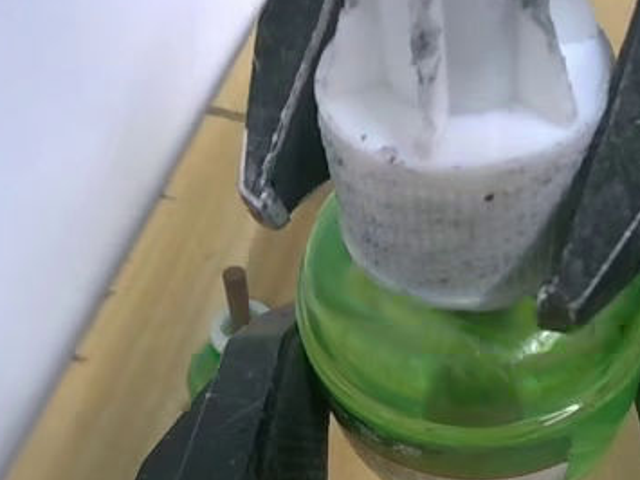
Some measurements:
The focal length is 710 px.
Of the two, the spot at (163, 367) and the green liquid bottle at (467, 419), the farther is the spot at (163, 367).
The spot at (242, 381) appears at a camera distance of 73 mm.
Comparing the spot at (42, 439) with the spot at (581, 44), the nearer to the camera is the spot at (581, 44).
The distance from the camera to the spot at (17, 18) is 344 mm.
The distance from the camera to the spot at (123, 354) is 339 mm.
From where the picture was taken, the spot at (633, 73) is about 58 mm away.
